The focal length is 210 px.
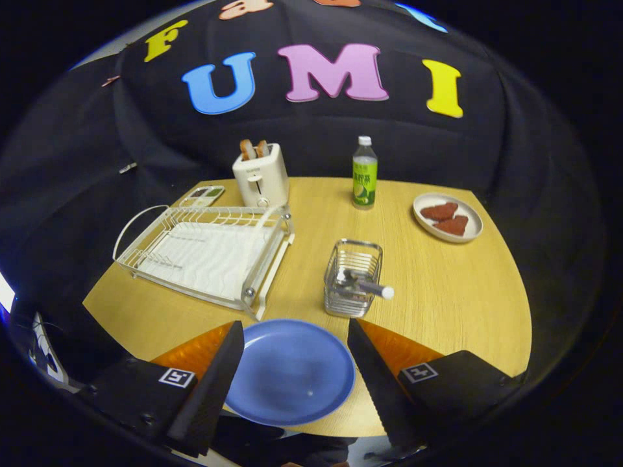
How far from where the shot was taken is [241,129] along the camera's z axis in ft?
2.237

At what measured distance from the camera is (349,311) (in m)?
0.283

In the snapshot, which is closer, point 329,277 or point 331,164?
point 329,277

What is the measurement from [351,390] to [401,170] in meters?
0.778

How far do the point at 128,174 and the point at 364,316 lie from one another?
45.86 inches

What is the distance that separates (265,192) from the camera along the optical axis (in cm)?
51.9

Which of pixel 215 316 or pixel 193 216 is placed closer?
pixel 215 316

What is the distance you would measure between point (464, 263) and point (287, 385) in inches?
16.25

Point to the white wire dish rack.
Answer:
(204, 255)

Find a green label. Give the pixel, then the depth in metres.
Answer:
(365, 172), 0.469 metres

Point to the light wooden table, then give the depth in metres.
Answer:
[448, 292], 0.308 metres

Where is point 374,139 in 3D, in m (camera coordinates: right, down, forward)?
(0.222, -0.377, 0.652)

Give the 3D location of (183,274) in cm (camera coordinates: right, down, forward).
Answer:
(-27.8, 10.0, 39.5)

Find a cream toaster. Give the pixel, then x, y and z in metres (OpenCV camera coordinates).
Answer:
(261,176), at (-0.118, -0.160, 0.486)

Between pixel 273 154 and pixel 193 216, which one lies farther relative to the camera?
pixel 193 216

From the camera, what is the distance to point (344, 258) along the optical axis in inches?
13.12

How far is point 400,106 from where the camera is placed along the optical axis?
1.789 feet

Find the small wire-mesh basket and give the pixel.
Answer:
[353, 277]

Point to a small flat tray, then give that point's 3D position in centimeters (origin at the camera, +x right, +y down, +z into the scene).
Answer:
(202, 196), at (-38.6, -15.8, 68.0)

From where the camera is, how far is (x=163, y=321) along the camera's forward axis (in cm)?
29.8

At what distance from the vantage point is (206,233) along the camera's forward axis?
0.505 meters

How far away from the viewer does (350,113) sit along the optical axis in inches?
23.50

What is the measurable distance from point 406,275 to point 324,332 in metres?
0.194
